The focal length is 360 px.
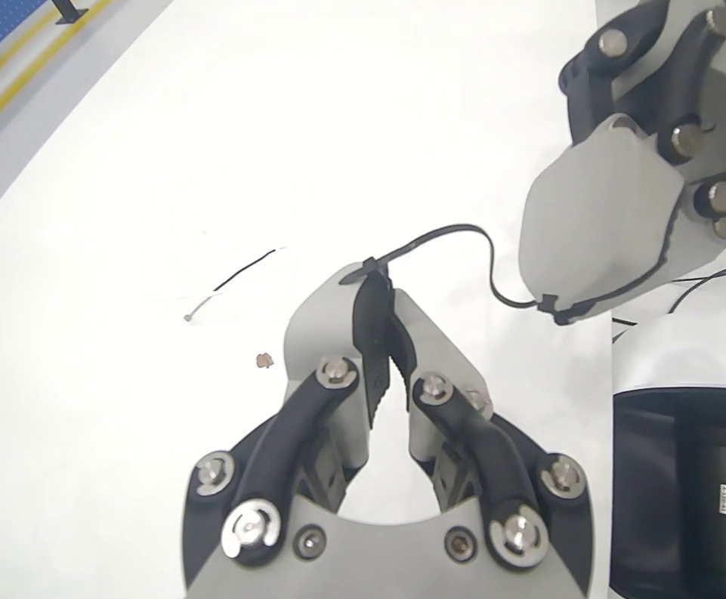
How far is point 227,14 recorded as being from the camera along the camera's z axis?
47.8 centimetres

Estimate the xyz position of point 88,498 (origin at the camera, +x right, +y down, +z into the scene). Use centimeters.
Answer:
(-18.5, 13.4, 24.5)

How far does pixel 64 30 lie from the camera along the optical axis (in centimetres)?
176.7

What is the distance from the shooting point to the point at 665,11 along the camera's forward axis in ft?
0.253

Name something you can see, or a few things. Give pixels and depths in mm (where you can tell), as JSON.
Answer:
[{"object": "dark strip", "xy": [238, 272], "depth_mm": 306}, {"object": "thin black zip tie", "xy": [461, 226]}]

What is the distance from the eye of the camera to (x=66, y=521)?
240 millimetres

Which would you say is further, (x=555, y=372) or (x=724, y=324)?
(x=724, y=324)

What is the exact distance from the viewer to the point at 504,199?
30.5cm

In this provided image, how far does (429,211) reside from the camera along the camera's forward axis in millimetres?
309

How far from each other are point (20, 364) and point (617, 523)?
0.695 metres

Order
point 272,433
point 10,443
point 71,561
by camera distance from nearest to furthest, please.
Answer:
point 272,433 < point 71,561 < point 10,443

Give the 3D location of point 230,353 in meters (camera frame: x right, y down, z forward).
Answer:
(-0.099, 0.040, 0.278)

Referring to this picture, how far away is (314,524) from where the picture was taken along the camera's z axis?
0.063 metres

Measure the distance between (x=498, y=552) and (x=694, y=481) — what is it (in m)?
0.683

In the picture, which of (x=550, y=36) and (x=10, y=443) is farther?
(x=550, y=36)

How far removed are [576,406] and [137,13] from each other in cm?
255.0

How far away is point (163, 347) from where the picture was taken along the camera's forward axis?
0.285m

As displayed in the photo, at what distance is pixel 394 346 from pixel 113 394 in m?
0.263
